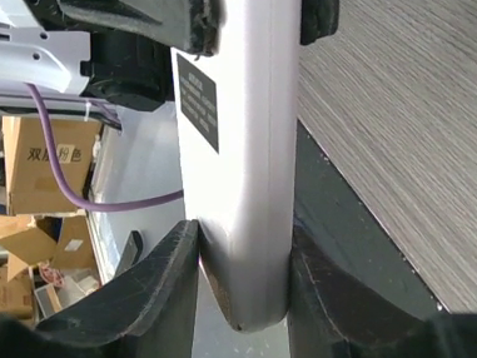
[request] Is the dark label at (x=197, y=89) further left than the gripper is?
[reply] yep
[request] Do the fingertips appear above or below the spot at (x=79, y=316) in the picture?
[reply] In the picture, the fingertips are above the spot at (x=79, y=316).
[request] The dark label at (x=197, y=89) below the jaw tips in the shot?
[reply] Nope.
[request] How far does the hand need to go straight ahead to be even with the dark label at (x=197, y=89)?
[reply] 0.3 in more.
